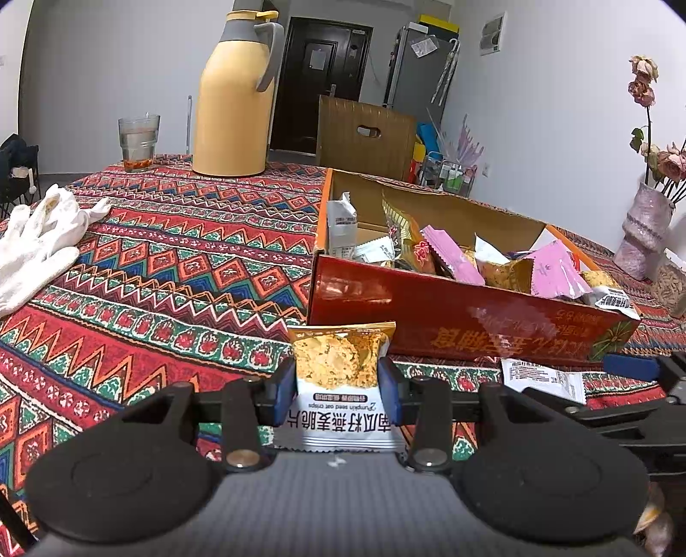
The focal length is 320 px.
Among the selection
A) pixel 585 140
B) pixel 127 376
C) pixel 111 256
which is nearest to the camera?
pixel 127 376

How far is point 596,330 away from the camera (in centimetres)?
20.8

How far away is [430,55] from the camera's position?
7.509ft

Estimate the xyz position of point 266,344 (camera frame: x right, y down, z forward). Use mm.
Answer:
(-48, 39, 207)

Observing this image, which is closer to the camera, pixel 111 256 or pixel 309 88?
pixel 111 256

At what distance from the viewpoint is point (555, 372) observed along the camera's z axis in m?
0.20

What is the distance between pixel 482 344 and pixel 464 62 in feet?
9.49

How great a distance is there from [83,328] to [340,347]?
0.606ft

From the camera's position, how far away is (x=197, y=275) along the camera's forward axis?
256 mm

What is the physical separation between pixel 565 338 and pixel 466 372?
3.76 inches

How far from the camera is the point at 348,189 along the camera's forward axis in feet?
1.23

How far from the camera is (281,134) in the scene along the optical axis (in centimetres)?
433.1

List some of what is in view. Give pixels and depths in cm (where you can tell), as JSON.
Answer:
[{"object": "patterned red cloth", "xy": [172, 279], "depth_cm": 24.3}, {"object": "red cardboard box", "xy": [450, 317], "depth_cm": 19.9}, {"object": "glass", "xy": [138, 144]}, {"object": "yellow thermos jug", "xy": [234, 94], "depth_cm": 43.1}, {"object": "white oat crisp packet", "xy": [341, 381], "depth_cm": 14.6}]

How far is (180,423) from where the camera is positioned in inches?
2.82

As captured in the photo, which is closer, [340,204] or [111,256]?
[340,204]

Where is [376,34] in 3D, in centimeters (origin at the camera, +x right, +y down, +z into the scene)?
(54.5, -355.2, 346.5)

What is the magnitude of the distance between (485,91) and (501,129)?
468mm

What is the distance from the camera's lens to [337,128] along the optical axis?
1.05 meters
